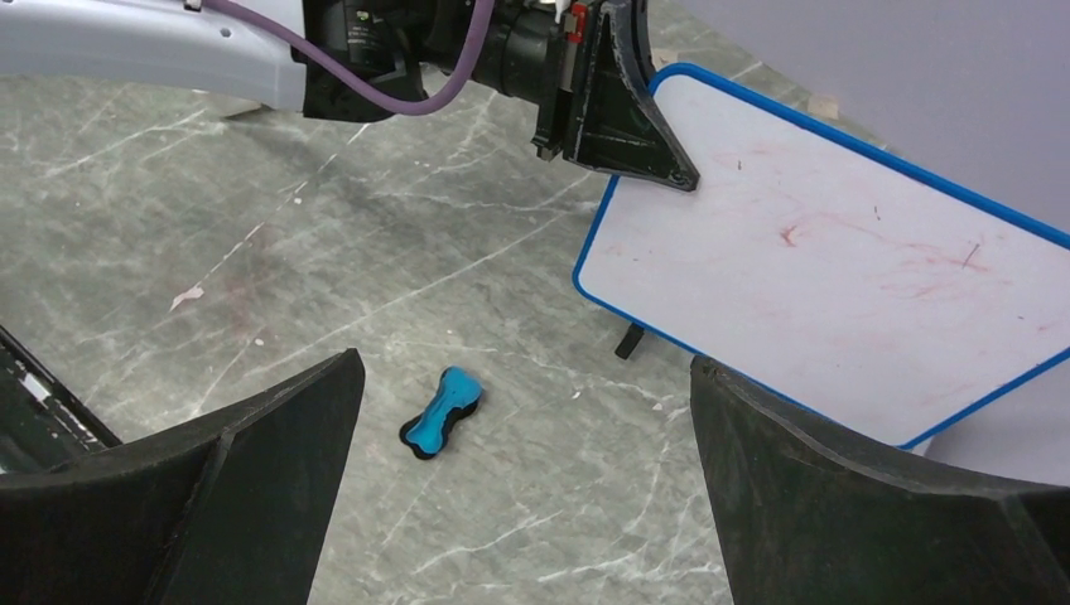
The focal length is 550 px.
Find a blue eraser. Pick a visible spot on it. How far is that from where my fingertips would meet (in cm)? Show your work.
Where the fingertips would meet: at (523, 368), depth ≈ 14.9 cm
Blue eraser: at (425, 431), depth ≈ 45.8 cm
Ahead = object depth − fingertip depth = 45.8 − 14.9 = 30.9 cm
Right of the fingertips ≈ -9.4 cm
Down from the fingertips ≈ 9.2 cm
Distance = √(ahead² + right² + down²) = √(30.9² + (-9.4)² + 9.2²) = 33.6 cm
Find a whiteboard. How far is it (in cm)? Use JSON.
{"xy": [830, 271], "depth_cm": 36.6}
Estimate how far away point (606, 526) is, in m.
0.466
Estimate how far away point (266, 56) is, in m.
0.321
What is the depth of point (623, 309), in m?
0.460
